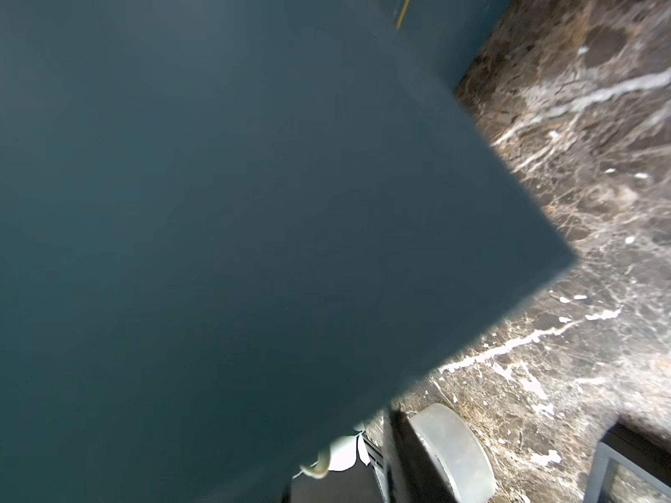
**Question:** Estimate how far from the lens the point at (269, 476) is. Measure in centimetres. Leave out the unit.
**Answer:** 6.3

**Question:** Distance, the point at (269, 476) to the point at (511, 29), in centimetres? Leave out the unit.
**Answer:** 23.1

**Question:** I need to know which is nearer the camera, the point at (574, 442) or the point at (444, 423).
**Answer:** point at (574, 442)

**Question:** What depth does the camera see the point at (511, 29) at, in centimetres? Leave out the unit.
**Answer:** 16.8

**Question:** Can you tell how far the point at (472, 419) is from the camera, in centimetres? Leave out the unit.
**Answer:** 28.8

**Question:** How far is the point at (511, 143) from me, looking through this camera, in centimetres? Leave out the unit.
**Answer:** 18.4

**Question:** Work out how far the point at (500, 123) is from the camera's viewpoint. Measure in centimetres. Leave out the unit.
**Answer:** 18.7

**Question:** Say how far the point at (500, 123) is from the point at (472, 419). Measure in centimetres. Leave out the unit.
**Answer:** 26.4

